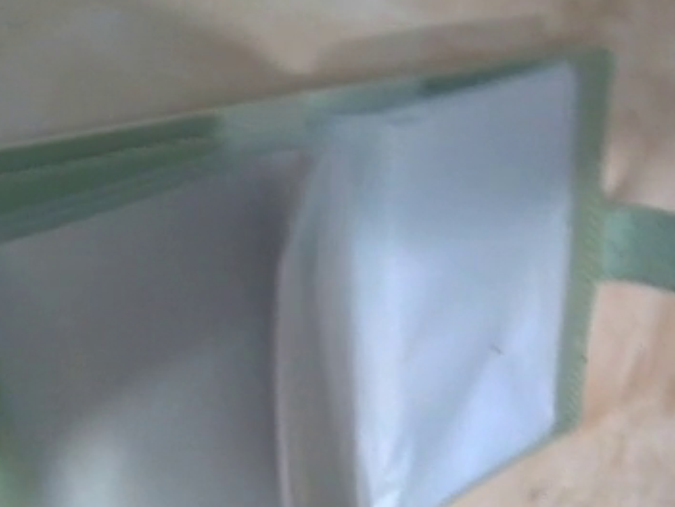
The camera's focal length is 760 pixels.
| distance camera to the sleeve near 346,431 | 0.143 m |
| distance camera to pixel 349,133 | 0.132 m |
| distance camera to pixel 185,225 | 0.114 m |
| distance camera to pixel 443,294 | 0.156 m |
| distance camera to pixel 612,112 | 0.188 m |
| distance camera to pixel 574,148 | 0.179 m |
